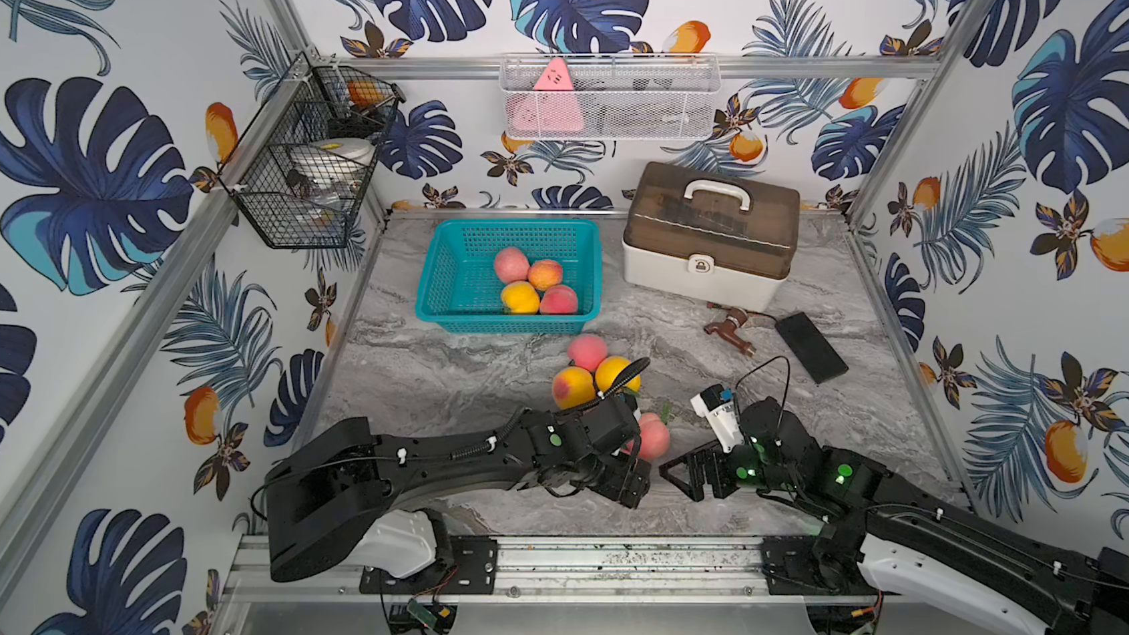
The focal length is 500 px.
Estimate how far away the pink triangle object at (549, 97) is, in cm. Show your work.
Endpoints: (549, 62), (549, 132)
Actual span ≈ 12.4 cm
Span in the image = 132 - 62 = 70 px
Distance from the camera = focal length × actual span / span in the image = 500 × 12.4 / 70 = 88.6 cm
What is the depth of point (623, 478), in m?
0.703
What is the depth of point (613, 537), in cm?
79.3
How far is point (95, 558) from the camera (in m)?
0.544
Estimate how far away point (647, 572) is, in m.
0.765
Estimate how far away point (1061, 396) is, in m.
0.709
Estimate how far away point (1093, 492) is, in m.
0.662
